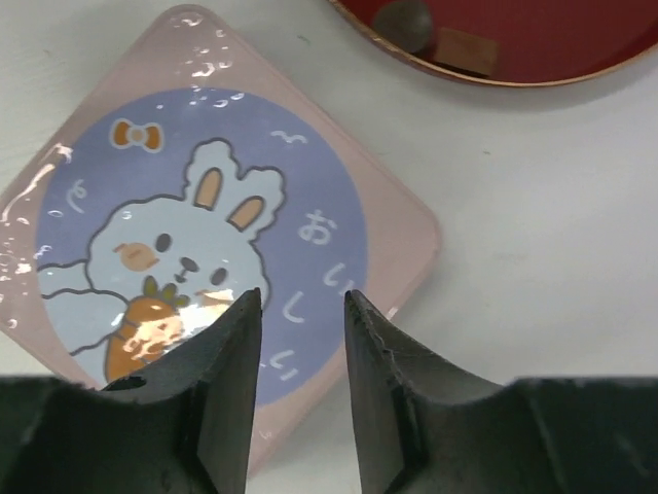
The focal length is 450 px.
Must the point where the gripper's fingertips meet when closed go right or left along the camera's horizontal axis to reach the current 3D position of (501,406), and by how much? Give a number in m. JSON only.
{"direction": "right", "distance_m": 0.023}

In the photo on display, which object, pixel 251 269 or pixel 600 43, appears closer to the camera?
pixel 251 269

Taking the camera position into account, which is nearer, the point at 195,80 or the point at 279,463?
the point at 195,80

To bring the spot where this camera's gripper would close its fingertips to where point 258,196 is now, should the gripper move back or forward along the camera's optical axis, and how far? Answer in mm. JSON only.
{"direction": "forward", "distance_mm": 68}

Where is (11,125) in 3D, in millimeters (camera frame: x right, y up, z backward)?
(-197, 76, -264)

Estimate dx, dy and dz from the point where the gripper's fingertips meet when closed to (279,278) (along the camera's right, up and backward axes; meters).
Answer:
(-0.016, 0.002, -0.071)

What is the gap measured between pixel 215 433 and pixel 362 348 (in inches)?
1.52

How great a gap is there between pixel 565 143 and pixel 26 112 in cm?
34.2

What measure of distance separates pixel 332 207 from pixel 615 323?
8.22 inches

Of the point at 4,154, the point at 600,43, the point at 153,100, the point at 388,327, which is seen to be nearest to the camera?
the point at 388,327

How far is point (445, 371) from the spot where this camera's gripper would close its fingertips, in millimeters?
73

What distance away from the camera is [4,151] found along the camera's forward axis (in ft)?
0.865

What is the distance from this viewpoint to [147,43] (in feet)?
0.674

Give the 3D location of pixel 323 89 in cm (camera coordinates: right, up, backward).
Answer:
(-0.4, 9.9, -27.9)

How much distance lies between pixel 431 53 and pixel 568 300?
0.583 ft

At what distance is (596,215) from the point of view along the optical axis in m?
0.294

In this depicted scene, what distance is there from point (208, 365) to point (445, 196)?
23.2 centimetres

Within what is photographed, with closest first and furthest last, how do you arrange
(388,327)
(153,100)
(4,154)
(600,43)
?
(388,327), (153,100), (4,154), (600,43)

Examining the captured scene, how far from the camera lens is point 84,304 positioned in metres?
0.209

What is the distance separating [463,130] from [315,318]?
15.7 centimetres

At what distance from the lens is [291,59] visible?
27.8 cm

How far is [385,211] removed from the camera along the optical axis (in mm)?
224

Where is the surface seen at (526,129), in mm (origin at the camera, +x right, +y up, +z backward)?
(126, 75, -290)

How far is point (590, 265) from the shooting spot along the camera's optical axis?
0.293 meters

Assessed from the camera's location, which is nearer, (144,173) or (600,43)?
(144,173)

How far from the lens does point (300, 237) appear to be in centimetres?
22.0

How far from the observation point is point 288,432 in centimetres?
22.0
